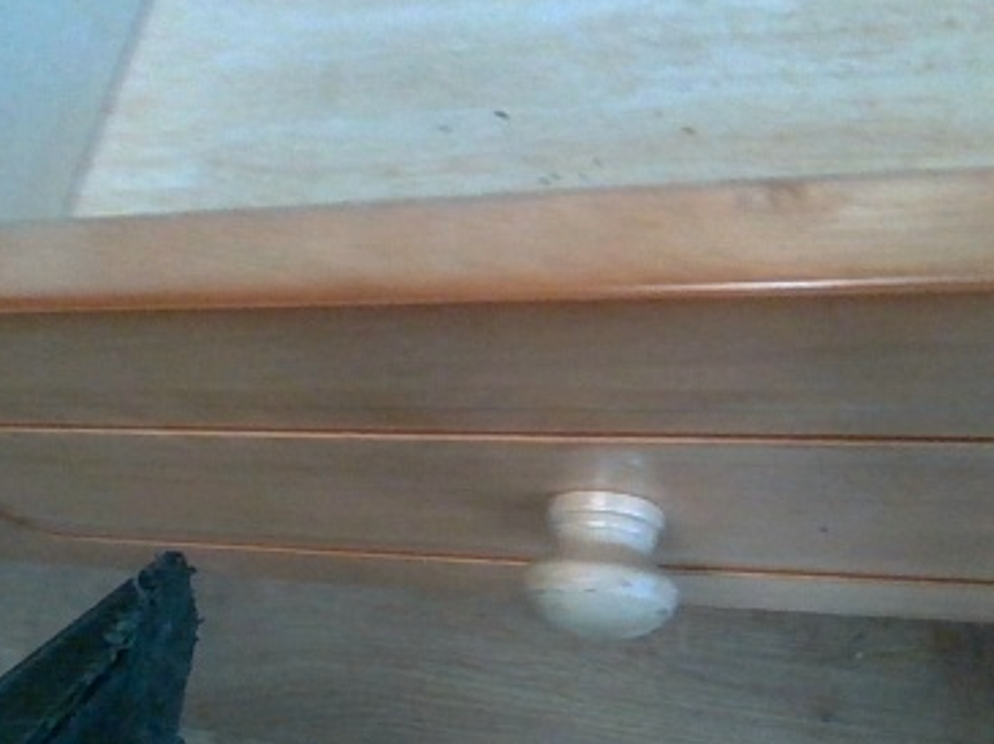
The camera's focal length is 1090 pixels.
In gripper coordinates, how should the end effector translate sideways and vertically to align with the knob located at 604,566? 0.2 cm right, 4.2 cm down
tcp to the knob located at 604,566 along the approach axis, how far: Approx. 4.9 cm
